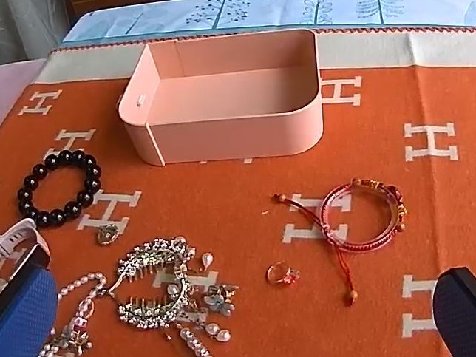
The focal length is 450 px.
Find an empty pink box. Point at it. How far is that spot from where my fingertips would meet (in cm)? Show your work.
Where the fingertips would meet: pixel (248, 272), depth ≈ 12.9 cm
Empty pink box: pixel (225, 97), depth ≈ 45.3 cm
Forward = object depth - fingertip depth = 45.3 - 12.9 = 32.4 cm
Right of the fingertips ≈ -2.0 cm
Down from the fingertips ≈ -8.6 cm
Total distance = √(forward² + right² + down²) = √(32.4² + (-2.0)² + (-8.6)²) = 33.6 cm
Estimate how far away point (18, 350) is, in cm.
8.6
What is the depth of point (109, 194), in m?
0.388
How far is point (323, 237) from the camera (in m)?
0.320
